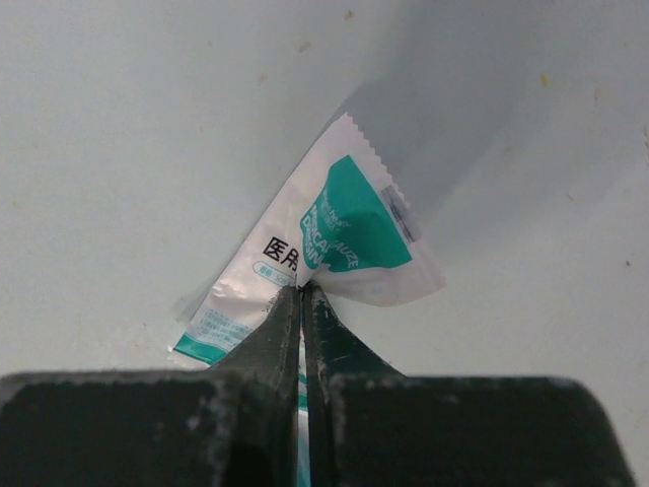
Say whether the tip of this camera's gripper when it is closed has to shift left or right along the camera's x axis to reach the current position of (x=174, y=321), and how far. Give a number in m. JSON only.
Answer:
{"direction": "left", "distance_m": 0.045}

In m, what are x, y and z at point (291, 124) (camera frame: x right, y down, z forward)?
(-0.010, -0.036, 0.131)

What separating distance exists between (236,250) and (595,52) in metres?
0.123

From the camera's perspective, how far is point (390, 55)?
12.7 cm

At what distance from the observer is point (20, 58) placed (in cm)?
12.0

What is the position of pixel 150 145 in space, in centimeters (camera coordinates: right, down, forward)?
(-5.3, -3.0, 13.1)

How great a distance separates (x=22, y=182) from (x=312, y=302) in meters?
0.099

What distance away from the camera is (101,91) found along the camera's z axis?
0.409ft

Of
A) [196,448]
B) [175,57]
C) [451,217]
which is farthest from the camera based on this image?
[451,217]

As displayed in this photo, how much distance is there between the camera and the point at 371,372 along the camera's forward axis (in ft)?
0.254

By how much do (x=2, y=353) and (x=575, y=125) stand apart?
0.683 feet

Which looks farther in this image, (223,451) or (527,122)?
(527,122)

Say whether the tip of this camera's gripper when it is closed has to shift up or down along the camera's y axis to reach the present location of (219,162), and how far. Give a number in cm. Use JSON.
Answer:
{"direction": "up", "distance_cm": 4.3}

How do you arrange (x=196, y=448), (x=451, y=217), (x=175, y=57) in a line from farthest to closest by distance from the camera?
(x=451, y=217), (x=175, y=57), (x=196, y=448)

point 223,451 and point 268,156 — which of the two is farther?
point 268,156

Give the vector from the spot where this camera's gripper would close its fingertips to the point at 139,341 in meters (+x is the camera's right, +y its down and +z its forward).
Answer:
(-0.059, 0.017, 0.003)

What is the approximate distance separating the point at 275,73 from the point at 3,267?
0.111 meters

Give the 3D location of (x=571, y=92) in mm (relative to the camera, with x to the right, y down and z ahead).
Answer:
(74, -45, 134)

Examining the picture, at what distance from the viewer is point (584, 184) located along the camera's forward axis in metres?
0.143

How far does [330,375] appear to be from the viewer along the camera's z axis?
0.247 ft

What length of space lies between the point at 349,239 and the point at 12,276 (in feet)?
0.374

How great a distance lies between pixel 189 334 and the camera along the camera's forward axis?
15.2 centimetres

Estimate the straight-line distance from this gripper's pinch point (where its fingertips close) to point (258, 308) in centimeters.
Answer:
1.6

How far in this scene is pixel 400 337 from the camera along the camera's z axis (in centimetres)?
15.8

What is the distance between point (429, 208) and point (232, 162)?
0.064 m

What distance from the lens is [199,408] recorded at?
1.27 inches

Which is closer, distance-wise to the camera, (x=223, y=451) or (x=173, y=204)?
(x=223, y=451)
